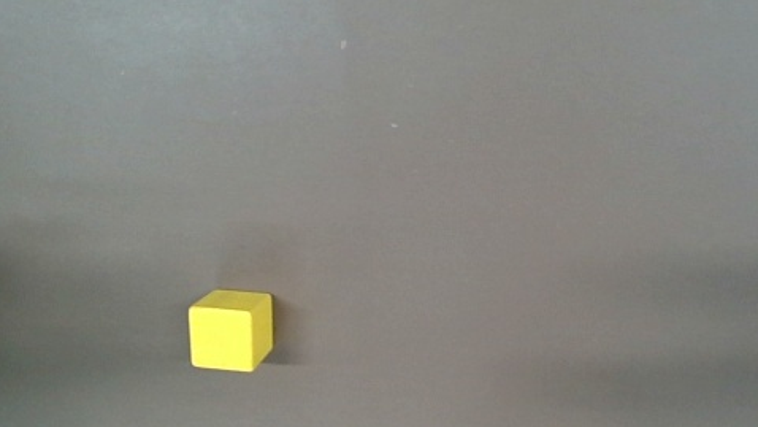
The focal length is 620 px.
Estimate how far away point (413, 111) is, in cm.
44.6
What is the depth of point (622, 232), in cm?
45.2
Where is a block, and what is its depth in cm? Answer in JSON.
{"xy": [230, 321], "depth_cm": 46.0}
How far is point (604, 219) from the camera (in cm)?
45.1
